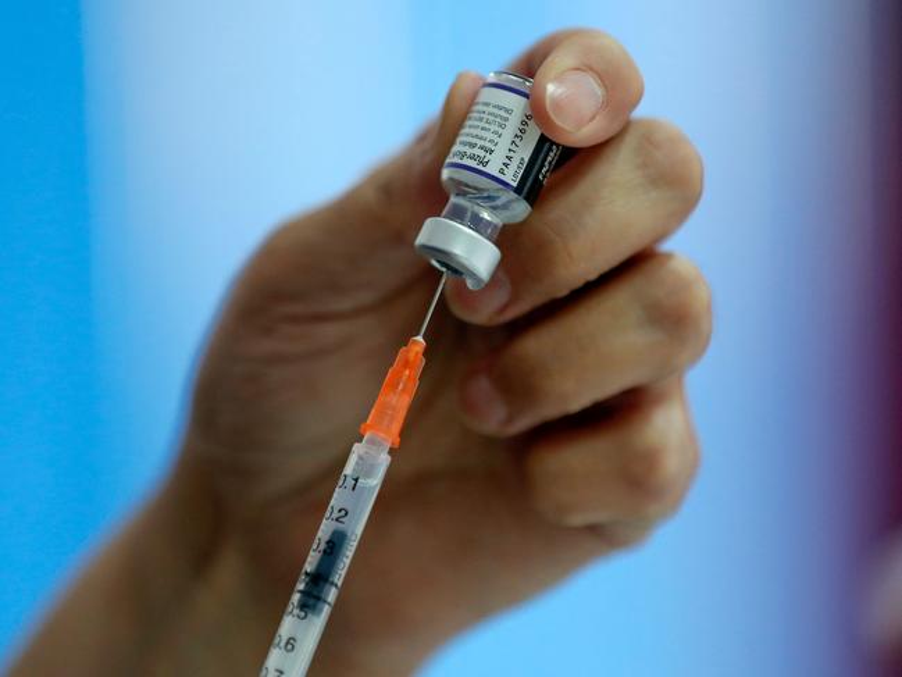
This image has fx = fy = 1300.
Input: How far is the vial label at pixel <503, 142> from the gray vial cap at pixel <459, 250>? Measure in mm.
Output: ~19 mm
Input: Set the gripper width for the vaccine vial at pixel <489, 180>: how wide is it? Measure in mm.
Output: ~16 mm
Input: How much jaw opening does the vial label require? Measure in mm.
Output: ~16 mm
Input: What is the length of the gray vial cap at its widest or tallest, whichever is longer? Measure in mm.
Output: ~13 mm
